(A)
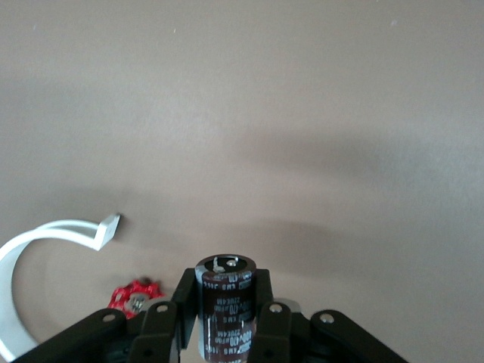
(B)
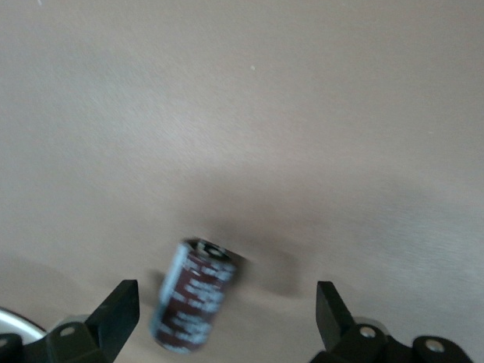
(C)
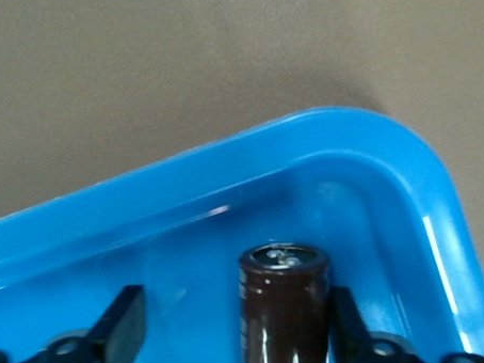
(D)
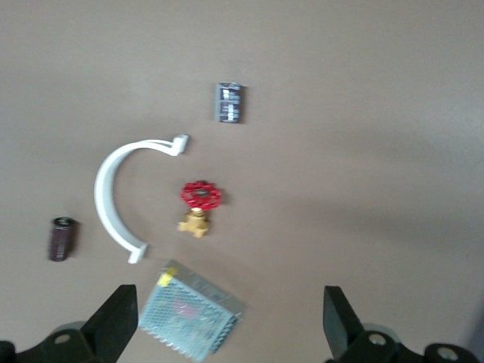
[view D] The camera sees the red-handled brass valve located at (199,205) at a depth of 39 centimeters.
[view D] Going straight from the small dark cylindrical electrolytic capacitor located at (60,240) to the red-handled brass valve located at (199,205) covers 23 centimeters.
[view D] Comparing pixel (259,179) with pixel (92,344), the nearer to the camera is pixel (92,344).
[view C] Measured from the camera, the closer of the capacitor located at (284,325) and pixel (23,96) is the capacitor located at (284,325).
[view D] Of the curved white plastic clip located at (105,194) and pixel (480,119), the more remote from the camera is the curved white plastic clip located at (105,194).
